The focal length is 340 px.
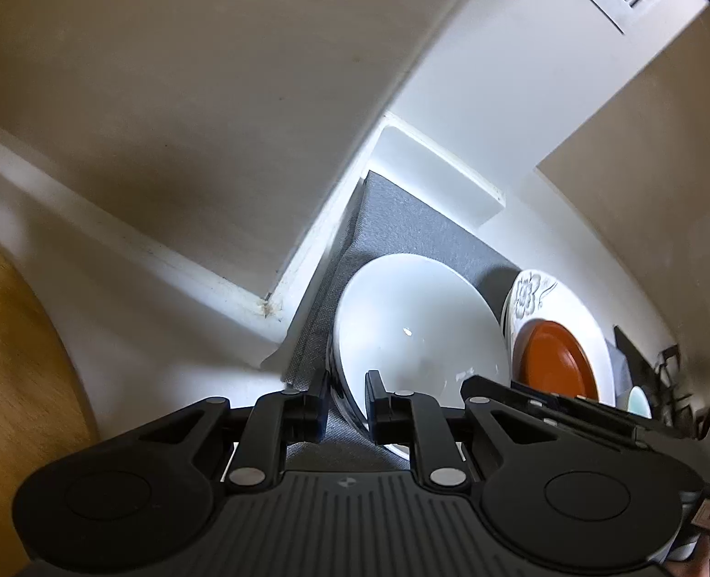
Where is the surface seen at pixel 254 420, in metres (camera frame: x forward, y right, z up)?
(0.082, -0.026, -0.034)

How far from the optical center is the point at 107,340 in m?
0.152

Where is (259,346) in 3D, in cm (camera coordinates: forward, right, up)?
(19.2, -5.5, -3.4)

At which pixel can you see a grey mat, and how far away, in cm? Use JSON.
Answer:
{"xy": [398, 229], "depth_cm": 27.7}

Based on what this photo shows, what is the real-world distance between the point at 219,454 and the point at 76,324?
141 millimetres

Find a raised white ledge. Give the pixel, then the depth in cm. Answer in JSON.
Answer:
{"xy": [439, 174], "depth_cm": 30.0}

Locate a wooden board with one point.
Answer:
[28,366]

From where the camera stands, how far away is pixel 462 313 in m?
0.189

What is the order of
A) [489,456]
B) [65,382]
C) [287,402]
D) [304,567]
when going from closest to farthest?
[304,567] → [489,456] → [287,402] → [65,382]

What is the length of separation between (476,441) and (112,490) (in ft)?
0.287

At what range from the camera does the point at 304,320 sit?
21.3 cm

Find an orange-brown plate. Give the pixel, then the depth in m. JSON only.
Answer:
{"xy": [558, 362], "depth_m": 0.296}

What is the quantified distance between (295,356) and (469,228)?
0.765 ft

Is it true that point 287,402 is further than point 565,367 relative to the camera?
No

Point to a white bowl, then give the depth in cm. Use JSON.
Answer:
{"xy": [416, 330], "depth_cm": 19.1}

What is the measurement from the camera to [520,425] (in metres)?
0.079

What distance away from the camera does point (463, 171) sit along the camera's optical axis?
11.58 inches

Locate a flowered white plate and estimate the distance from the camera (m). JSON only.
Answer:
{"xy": [535, 293], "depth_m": 0.300}

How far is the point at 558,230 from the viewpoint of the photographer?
1.490 ft

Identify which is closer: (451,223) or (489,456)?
(489,456)

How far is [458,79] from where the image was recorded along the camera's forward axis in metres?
0.231

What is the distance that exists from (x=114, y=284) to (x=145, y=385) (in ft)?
0.208

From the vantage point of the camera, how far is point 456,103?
250mm
